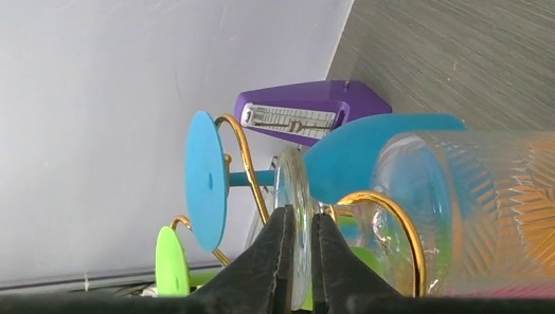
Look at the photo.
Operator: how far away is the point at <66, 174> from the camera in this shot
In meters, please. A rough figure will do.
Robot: Close to 0.79m.
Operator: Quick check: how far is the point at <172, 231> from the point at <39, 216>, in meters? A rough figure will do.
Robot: It comes to 0.61m.
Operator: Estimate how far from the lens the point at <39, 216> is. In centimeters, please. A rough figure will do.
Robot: Estimated at 81cm.
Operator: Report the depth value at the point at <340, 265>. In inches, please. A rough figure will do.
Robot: The camera is 4in from the point at <340, 265>.
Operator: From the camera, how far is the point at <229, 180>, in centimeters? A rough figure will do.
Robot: It's 22cm away.
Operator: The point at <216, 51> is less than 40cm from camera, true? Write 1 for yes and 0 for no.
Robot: 0
